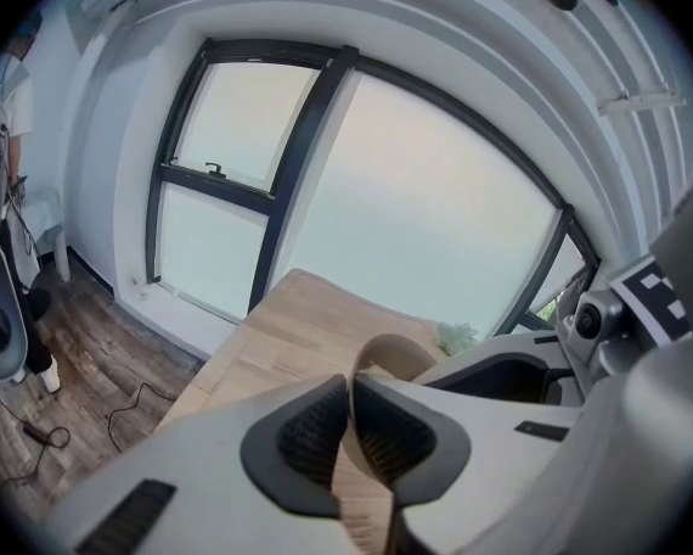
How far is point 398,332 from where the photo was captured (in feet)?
1.75

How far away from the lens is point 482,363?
0.09 m

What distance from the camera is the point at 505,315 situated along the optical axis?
109.6 cm

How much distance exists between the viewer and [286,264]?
3.335 feet

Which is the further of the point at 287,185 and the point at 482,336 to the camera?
the point at 482,336

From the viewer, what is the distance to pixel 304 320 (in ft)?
1.37

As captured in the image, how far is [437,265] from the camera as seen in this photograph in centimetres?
99.3

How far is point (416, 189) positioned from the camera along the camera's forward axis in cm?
85.9

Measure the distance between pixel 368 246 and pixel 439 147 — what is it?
65.1cm

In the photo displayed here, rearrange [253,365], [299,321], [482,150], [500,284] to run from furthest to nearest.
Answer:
1. [500,284]
2. [482,150]
3. [299,321]
4. [253,365]

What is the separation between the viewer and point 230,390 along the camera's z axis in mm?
207

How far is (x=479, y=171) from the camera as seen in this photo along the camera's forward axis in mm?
798

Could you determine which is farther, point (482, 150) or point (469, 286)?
point (469, 286)

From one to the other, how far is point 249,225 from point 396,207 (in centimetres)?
78.1

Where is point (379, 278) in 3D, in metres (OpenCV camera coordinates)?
(0.190, 0.003, 1.031)

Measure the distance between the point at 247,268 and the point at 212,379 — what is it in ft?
2.90

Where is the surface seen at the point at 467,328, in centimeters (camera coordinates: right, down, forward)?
(39.0, 16.3, 51.8)

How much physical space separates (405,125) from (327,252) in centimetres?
78.4

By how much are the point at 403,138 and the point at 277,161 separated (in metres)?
0.64

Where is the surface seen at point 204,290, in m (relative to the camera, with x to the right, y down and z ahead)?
(-0.956, 0.085, 1.058)

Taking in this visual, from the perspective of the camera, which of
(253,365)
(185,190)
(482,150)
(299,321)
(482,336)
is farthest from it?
(482,336)

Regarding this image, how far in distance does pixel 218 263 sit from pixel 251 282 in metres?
0.25

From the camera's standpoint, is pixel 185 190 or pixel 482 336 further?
pixel 482 336
